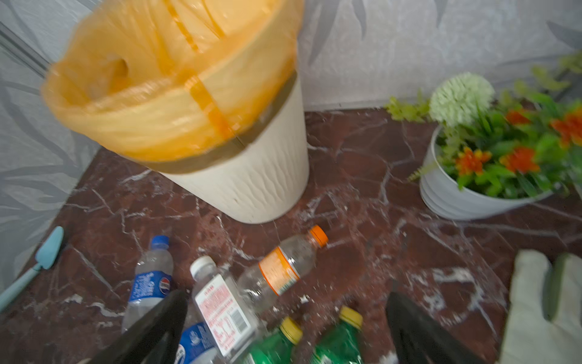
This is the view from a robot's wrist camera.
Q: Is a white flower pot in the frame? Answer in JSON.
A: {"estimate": true}
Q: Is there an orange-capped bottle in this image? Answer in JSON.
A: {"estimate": true}
